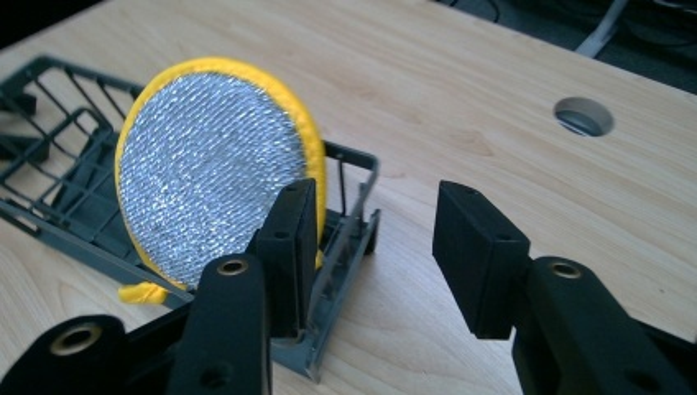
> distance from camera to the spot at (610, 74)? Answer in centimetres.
34.4 cm
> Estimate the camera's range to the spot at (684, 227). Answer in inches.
10.0 in
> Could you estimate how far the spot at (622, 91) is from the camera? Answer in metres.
0.331 m
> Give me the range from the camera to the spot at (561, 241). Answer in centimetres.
25.1 cm
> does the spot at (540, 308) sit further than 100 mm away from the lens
no
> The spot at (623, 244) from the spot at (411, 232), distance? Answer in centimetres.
14.7 cm
